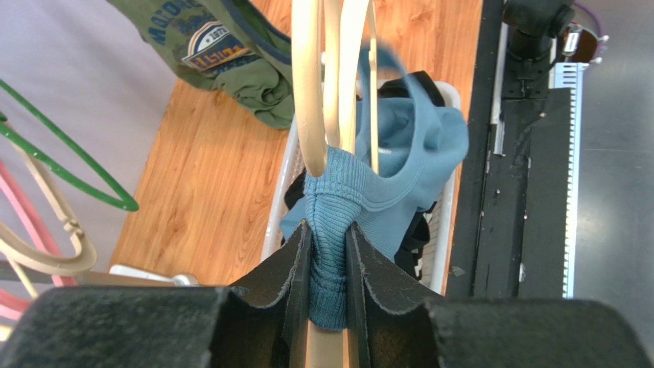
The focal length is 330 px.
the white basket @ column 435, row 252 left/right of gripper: right
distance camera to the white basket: 44 centimeters
